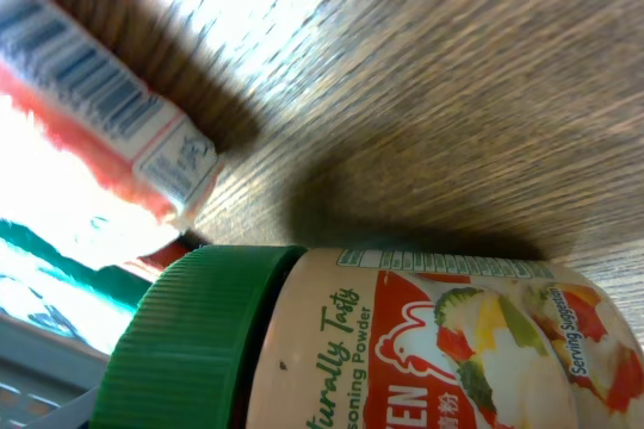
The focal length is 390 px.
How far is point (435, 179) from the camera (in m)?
0.08
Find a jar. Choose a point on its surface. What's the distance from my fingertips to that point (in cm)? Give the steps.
Where the fingertips would meet: at (372, 355), depth ≈ 9.5 cm
Jar: at (285, 337), depth ≈ 6.1 cm
Ahead = object depth − fingertip depth = 6.1 − 9.5 = -3.4 cm
Right of the fingertips ≈ -1.4 cm
Down from the fingertips ≈ -1.5 cm
Distance = √(ahead² + right² + down²) = √((-3.4)² + (-1.4)² + (-1.5)²) = 4.0 cm
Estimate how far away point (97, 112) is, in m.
0.07
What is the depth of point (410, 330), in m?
0.06
